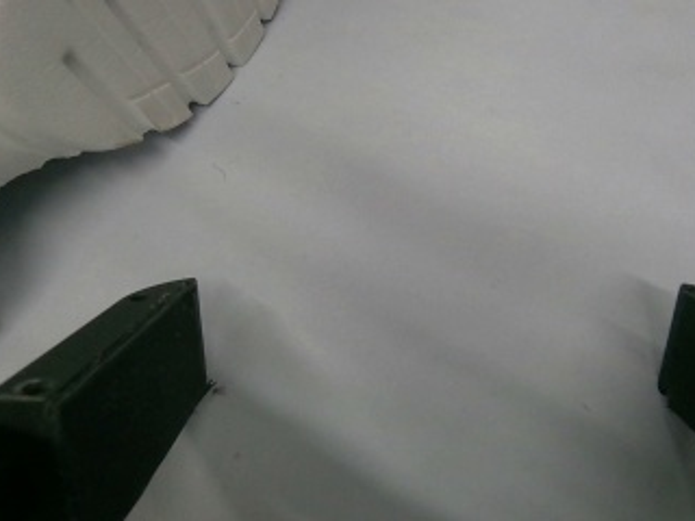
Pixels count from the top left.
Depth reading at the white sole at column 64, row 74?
11.6 centimeters
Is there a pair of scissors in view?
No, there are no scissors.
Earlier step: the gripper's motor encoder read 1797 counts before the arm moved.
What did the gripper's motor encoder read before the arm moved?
It read 1797 counts.
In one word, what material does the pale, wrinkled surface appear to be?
Fabric
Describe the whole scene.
Two dark gripper fingers reach in from the left and right edges over a pale, softly creased surface. An off-white object with a grooved, notched edge is partly visible in the upper left corner. The space between the fingers is empty.
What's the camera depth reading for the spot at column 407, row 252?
12.0 centimeters
